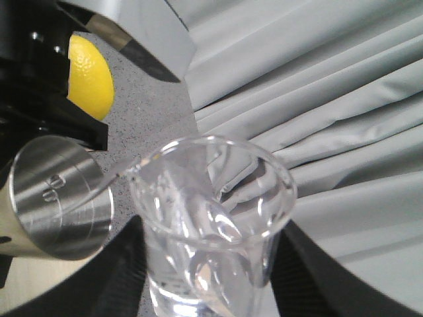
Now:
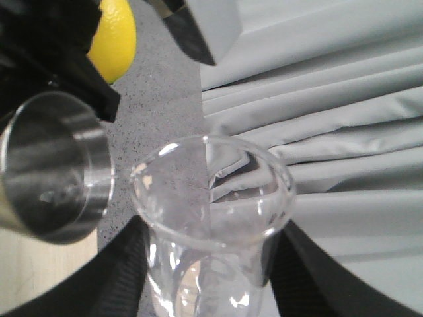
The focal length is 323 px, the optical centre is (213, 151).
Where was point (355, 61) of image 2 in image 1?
[335, 55]
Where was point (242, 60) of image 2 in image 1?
[226, 74]
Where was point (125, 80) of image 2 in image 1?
[113, 117]
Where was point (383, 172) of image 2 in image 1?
[385, 158]
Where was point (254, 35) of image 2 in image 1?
[234, 49]
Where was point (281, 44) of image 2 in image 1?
[261, 52]
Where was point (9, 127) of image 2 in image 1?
moved
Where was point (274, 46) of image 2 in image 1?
[255, 55]
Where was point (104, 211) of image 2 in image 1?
moved
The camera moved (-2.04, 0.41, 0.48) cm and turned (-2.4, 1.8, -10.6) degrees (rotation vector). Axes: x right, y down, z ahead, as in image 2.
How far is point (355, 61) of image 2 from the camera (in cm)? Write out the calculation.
In image 1: (335, 55)
Lens distortion: small
Corrected for the turn = (335, 55) rotated by (2.4, -1.8, 10.6) degrees = (342, 65)
Shift in x = 342 - 355 = -13 px
Pixels from centre = 342 - 213 = 129 px
Depth = (focal length * move right - pixels from centre * move ahead) / shift = (323 * (-2.04) - 129 * 0.48) / (-13) = (-658.92 - 61.92) / (-13) = -720.84 / (-13) = 55.4 cm
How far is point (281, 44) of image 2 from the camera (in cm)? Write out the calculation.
In image 1: (261, 52)
Lens distortion: small
Corrected for the turn = (261, 52) rotated by (2.4, -1.8, 10.6) degrees = (270, 47)
Shift in x = 270 - 281 = -11 px
Pixels from centre = 270 - 213 = 57 px
Depth = (focal length * move right - pixels from centre * move ahead) / shift = (323 * (-2.04) - 57 * 0.48) / (-11) = (-658.92 - 27.36) / (-11) = -686.28 / (-11) = 62.4 cm
